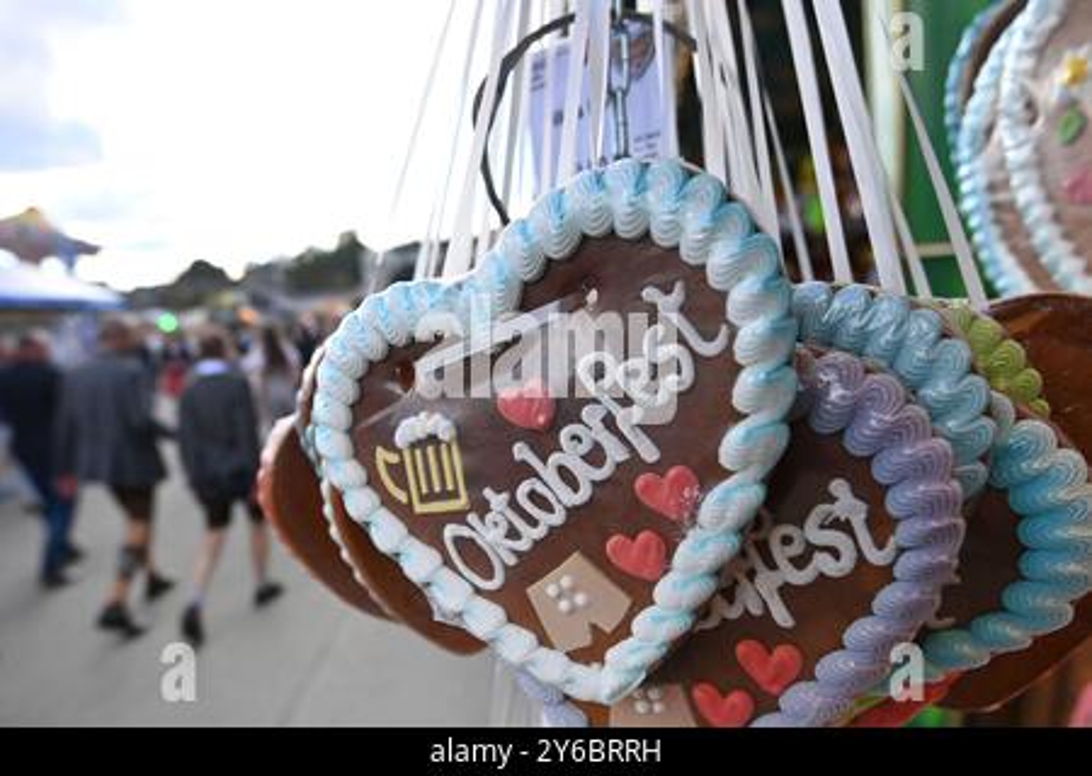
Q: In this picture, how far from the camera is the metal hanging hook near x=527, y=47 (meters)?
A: Approximately 0.579 m.
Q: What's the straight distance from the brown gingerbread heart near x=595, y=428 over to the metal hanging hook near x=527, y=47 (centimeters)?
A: Approximately 17.5 cm.
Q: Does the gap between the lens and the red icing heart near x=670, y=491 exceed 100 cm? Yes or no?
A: no
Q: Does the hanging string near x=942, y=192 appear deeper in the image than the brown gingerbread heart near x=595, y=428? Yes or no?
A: yes
